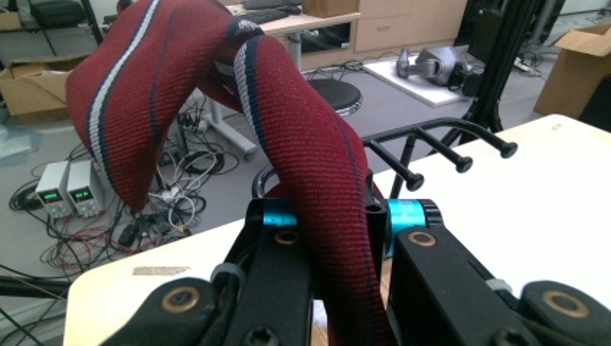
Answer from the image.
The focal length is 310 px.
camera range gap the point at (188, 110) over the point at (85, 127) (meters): 1.94
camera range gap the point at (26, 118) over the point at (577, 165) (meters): 1.39
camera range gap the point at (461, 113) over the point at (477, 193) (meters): 1.62
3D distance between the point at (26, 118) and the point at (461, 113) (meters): 2.78
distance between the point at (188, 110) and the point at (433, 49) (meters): 1.86
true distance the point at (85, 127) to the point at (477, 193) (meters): 0.50
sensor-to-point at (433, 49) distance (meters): 2.39
